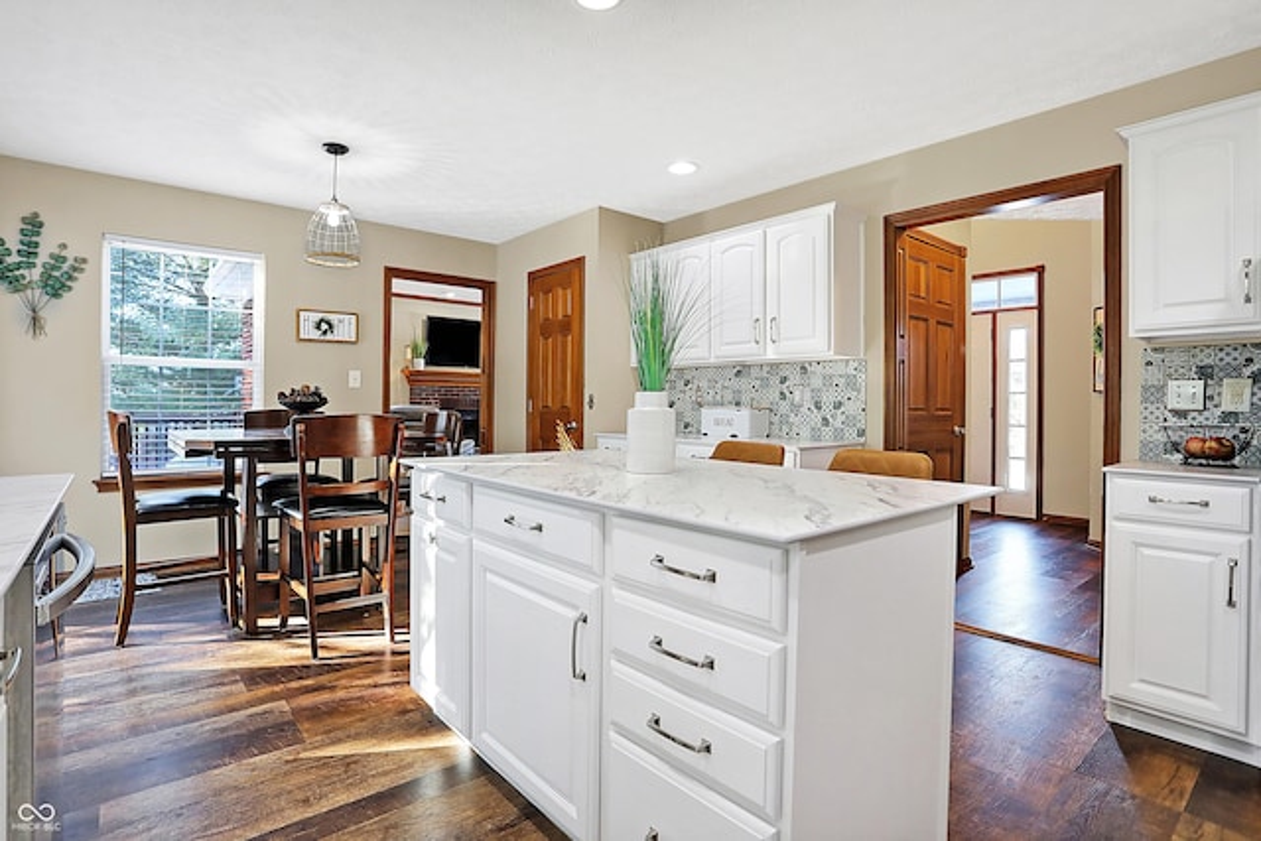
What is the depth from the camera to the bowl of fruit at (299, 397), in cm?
351.4
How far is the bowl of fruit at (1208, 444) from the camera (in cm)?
255.3
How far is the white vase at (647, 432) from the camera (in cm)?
191.4
